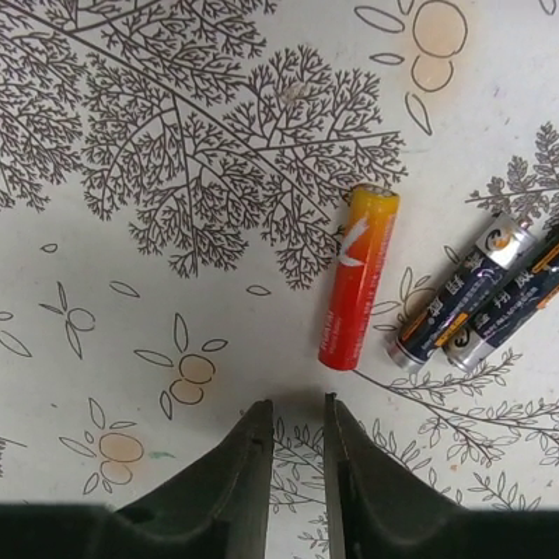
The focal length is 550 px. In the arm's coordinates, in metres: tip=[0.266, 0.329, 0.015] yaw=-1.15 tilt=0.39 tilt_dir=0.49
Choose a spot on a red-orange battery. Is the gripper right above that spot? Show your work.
Red-orange battery: pixel (373, 209)
Going straight down, the gripper lands at: (298, 408)
Offset right in the picture ≈ 0.016 m
Offset up in the picture ≈ 0.056 m
Picture right, in the arm's axes = (cos(yaw), sin(yaw)) = (cos(-1.15), sin(-1.15)) = (0.408, -0.913)
Picture up, in the arm's axes = (-sin(yaw), cos(yaw)) = (0.913, 0.408)
Move = offset right · picture right + offset up · picture up = 0.016 · (0.408, -0.913) + 0.056 · (0.913, 0.408) = (0.058, 0.008) m
Target = tip + move = (0.266, 0.329) + (0.058, 0.008) = (0.324, 0.337) m
Length of the move = √(0.058² + 0.008²) = 0.059 m
Lined up (within 0.02 m)? 0.059 ≥ 0.02, so no
